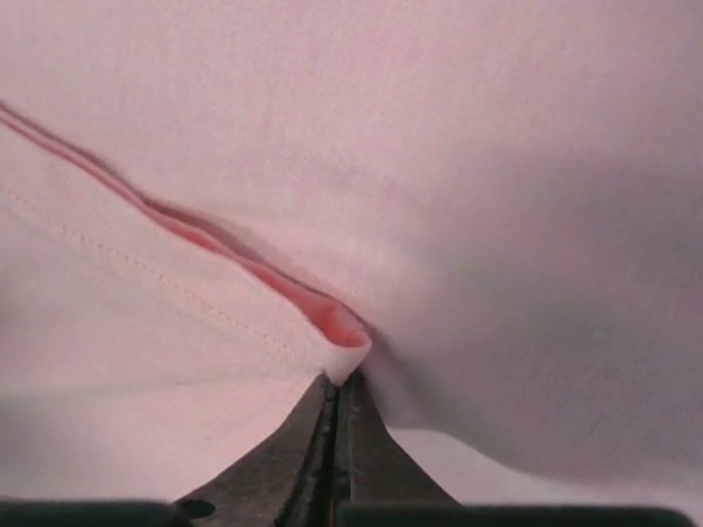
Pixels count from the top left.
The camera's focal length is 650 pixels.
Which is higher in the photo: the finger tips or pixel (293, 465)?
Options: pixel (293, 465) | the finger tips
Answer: the finger tips
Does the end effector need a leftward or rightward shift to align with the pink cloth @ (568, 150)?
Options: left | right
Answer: right
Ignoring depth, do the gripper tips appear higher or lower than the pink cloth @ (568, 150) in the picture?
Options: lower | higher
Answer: lower
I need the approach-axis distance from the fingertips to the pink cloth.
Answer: 0.3 in.
